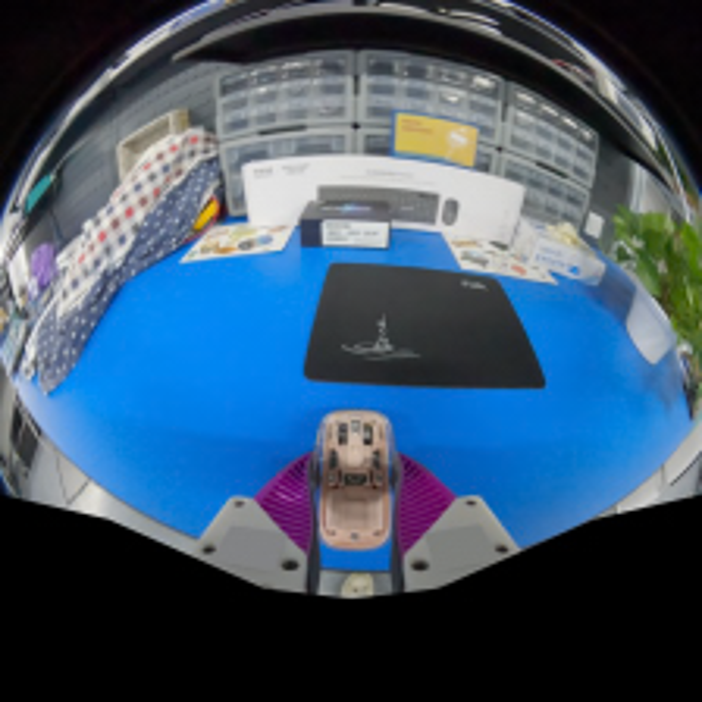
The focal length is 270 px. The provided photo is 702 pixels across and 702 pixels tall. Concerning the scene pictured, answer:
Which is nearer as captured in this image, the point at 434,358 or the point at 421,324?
the point at 434,358

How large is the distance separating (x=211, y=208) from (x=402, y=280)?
45.2 centimetres

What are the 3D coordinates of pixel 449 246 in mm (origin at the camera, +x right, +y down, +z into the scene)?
(176, -187, 447)

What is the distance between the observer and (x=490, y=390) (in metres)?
0.245

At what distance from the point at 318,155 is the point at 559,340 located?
523 mm

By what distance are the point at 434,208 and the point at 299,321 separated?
1.119 feet

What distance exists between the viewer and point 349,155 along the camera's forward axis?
427 millimetres

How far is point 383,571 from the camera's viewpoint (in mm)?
141

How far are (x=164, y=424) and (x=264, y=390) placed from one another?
0.111 m

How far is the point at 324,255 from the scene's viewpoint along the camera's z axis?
412 mm

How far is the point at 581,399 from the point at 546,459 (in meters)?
0.106

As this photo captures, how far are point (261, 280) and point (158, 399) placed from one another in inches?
8.54

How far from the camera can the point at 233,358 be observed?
10.63 inches

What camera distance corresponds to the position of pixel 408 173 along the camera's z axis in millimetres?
401

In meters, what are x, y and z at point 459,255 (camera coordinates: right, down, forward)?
(0.183, -0.162, 0.424)

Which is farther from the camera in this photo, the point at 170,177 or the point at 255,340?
the point at 170,177

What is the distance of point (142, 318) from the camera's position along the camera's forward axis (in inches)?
12.64

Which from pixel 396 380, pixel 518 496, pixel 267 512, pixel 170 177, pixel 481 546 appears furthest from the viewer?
pixel 170 177

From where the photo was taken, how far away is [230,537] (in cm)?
7.0

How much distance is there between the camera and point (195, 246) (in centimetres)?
46.5

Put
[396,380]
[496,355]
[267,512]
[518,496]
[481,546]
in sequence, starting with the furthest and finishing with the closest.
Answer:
1. [496,355]
2. [396,380]
3. [518,496]
4. [267,512]
5. [481,546]

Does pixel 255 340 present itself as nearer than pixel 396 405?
No

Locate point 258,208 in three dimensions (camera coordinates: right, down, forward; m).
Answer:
(-0.181, -0.275, 0.460)
